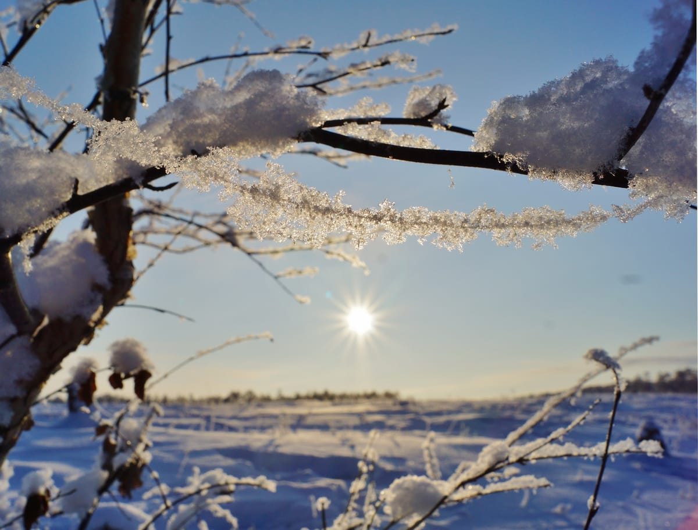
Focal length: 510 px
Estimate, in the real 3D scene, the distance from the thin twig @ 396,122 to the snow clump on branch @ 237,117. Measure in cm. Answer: 10 cm
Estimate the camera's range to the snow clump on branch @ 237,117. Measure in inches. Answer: 10 in
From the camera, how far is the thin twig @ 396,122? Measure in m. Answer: 0.31 m
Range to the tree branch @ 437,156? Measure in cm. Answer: 23 cm
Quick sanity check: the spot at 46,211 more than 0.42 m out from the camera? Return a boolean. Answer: false
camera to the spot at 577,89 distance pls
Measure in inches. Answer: 9 in
